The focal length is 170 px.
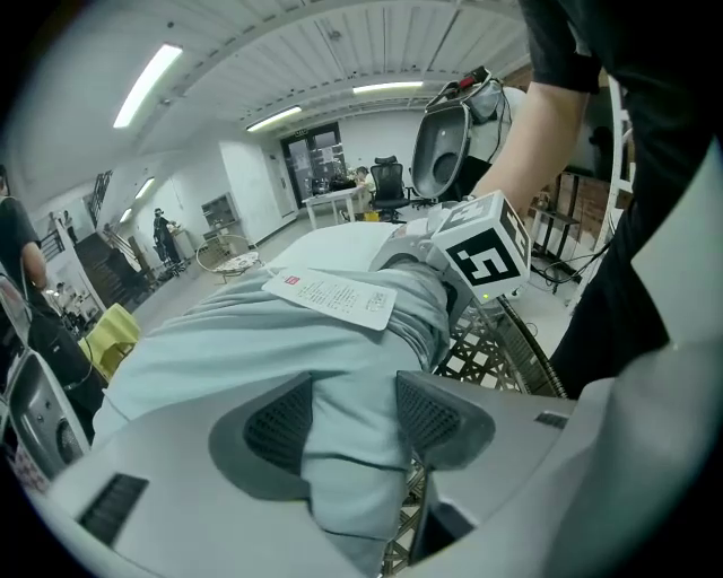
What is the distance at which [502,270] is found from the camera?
0.384ft

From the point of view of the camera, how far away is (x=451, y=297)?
0.715 feet

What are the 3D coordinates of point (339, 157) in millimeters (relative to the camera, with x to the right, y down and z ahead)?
(-550, -3947, 4328)

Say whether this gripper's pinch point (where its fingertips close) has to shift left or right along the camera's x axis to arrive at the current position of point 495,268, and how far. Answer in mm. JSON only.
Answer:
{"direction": "right", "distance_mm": 107}

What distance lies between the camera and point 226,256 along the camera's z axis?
312.8cm

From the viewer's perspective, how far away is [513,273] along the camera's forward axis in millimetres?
111

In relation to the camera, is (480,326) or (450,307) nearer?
(450,307)

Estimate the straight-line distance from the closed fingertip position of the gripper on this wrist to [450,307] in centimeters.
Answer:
16.9

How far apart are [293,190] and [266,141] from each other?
5.619ft

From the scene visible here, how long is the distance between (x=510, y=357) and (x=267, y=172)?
210.48 inches

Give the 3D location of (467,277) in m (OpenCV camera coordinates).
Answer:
(0.103, -0.011, 0.144)

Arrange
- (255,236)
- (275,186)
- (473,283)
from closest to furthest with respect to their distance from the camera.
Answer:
(473,283), (255,236), (275,186)

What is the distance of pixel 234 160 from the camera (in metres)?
2.551

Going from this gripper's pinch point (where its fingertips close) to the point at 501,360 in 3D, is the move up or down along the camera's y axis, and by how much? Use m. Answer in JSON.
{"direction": "down", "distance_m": 0.057}

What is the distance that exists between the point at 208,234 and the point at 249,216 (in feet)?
3.274

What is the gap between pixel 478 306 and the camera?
11.84 inches

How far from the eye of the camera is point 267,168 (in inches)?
142.32

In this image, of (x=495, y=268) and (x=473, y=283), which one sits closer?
(x=495, y=268)

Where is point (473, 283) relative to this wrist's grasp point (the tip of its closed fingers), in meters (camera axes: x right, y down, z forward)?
(0.102, -0.058, 0.033)

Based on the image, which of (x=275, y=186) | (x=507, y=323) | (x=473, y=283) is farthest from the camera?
(x=275, y=186)

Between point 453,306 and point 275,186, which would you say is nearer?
point 453,306

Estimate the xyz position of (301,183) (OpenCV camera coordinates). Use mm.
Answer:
(-1835, -3430, 4841)

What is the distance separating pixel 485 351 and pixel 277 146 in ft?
20.553

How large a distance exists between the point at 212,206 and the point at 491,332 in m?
4.540

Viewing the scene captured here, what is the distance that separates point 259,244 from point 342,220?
1971 millimetres

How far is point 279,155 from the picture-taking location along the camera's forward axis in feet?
13.347

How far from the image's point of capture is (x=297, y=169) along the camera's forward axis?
15.085 ft
